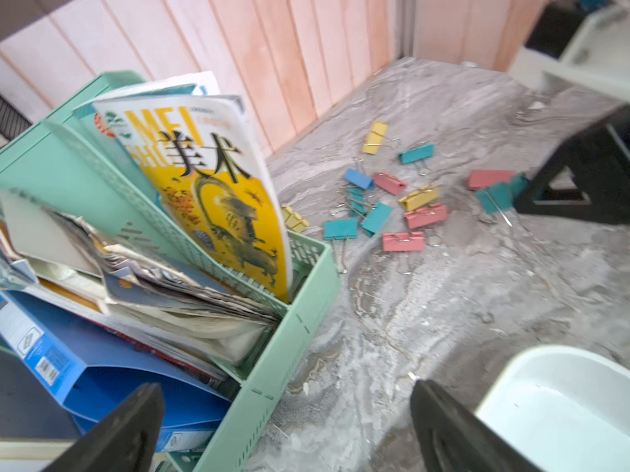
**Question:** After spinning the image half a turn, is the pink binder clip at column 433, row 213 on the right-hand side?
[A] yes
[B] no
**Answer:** B

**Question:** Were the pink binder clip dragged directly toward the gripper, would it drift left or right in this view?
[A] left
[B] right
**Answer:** A

